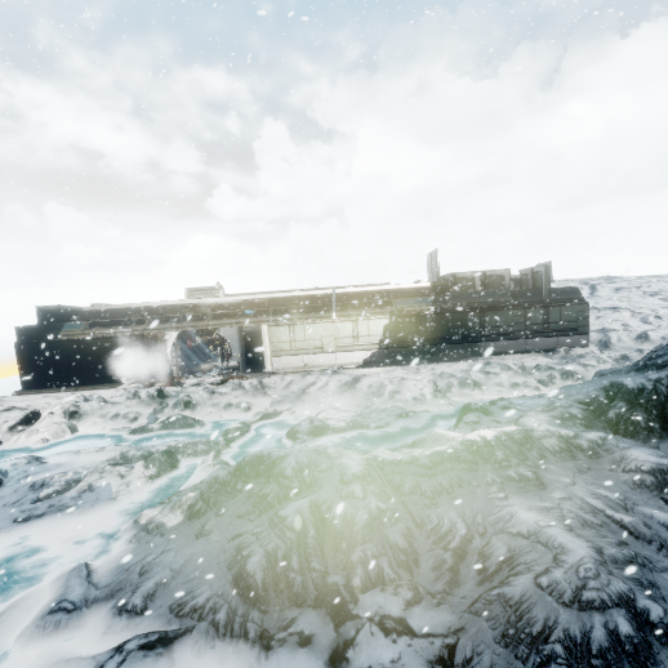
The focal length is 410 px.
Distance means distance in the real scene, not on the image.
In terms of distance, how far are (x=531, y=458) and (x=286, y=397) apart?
12868 millimetres

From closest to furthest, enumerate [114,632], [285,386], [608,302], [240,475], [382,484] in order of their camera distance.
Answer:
[114,632]
[382,484]
[240,475]
[285,386]
[608,302]

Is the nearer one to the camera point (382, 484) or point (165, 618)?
point (165, 618)

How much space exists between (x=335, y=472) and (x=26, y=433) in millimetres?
15436

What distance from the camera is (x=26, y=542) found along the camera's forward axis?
9.17m

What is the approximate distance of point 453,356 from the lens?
23155mm

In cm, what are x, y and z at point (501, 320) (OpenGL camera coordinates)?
(945, 69, -2292)

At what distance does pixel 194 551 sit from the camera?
7.37m

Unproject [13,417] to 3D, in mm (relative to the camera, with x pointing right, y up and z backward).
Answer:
(-13974, -3719, -18536)

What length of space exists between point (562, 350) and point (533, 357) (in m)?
1.69

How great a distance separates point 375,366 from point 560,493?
16068mm

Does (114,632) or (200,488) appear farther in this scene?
(200,488)

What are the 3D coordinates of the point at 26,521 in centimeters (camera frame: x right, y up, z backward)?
(-722, -446, -981)

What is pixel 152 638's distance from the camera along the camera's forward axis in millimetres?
5634

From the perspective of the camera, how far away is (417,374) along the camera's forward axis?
21.0 m

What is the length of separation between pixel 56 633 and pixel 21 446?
43.6 ft

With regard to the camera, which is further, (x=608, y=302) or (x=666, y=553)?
(x=608, y=302)

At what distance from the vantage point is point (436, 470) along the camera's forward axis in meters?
7.91

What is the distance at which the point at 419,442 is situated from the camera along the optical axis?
9482 mm

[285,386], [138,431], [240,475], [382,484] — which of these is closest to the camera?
[382,484]

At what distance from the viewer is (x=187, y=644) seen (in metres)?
5.65

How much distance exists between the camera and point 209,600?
616 centimetres

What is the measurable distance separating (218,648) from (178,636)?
0.64 metres
